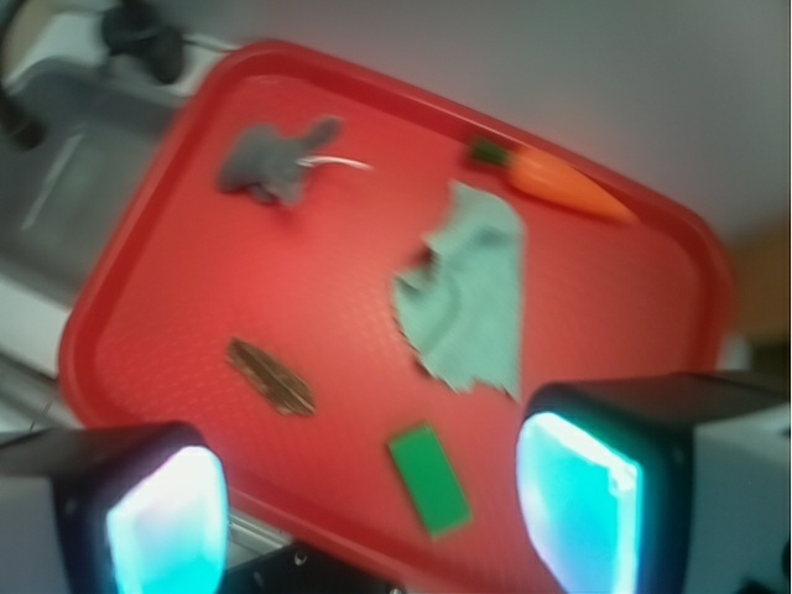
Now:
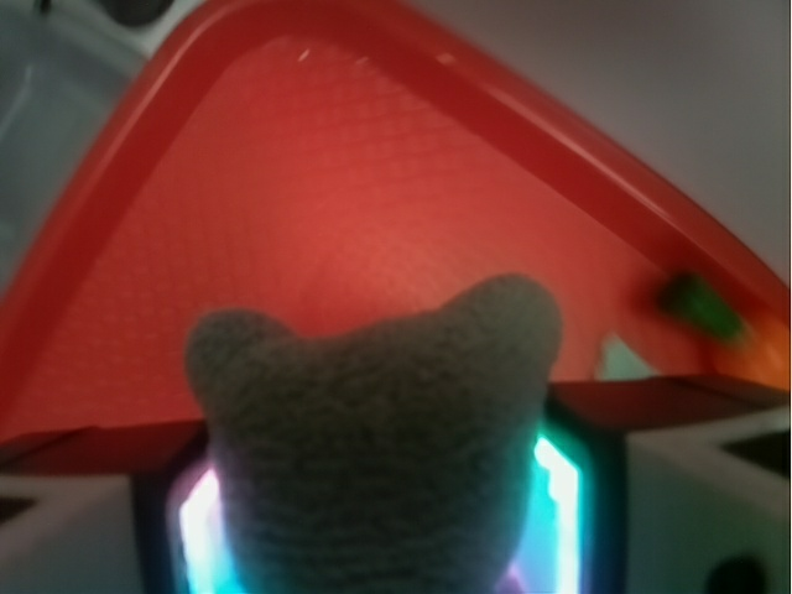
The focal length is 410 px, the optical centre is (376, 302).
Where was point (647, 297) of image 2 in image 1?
[465, 160]
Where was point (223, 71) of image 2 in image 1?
[227, 95]
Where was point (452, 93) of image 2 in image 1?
[346, 85]
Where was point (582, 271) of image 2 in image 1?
[429, 155]
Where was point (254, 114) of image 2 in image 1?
[248, 113]
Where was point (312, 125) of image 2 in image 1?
[279, 113]
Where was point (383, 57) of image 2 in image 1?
[309, 75]
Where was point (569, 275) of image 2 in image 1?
[424, 158]
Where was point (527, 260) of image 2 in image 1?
[401, 155]
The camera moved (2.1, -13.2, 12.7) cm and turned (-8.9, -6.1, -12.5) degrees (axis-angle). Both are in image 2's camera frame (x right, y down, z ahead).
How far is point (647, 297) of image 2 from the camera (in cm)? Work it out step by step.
Match in image 1: (465, 160)
Lens distortion: too large to triangulate
Depth ~ 15.3 cm
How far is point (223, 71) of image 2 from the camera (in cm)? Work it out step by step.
Match in image 1: (227, 95)
Lens distortion: too large to triangulate
Depth ~ 16.4 cm
